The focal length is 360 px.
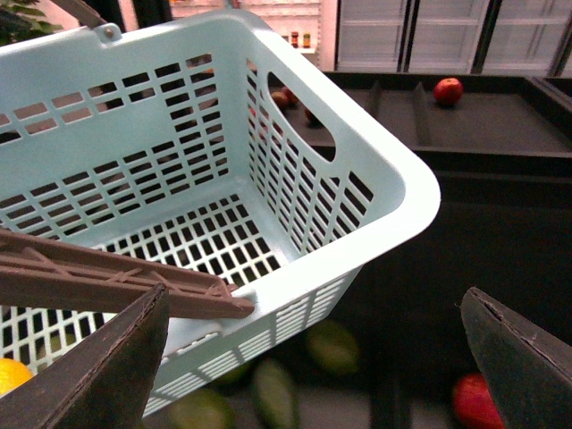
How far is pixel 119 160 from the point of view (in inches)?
14.31

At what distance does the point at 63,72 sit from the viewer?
0.965 ft

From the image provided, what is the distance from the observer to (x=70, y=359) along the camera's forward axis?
6.9cm

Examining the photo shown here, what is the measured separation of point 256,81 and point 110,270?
25.4 cm

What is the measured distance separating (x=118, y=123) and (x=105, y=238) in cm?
13.9

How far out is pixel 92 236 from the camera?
15.75 inches

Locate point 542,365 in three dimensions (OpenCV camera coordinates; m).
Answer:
(0.052, 0.030, 0.072)

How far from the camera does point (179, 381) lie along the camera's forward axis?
0.820ft

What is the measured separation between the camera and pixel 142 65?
31.8 cm

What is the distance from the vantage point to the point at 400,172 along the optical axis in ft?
0.64

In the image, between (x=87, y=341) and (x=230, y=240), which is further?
(x=230, y=240)

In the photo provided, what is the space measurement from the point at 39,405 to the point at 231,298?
88mm

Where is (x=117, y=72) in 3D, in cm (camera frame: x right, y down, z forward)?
(-15.0, -13.0, 31.3)

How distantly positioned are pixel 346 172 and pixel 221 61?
19.1 cm

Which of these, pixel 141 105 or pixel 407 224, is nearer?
pixel 407 224

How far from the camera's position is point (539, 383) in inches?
2.88

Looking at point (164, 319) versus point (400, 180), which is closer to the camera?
point (164, 319)

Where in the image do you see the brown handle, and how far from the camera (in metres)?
[108, 281], 0.108 metres
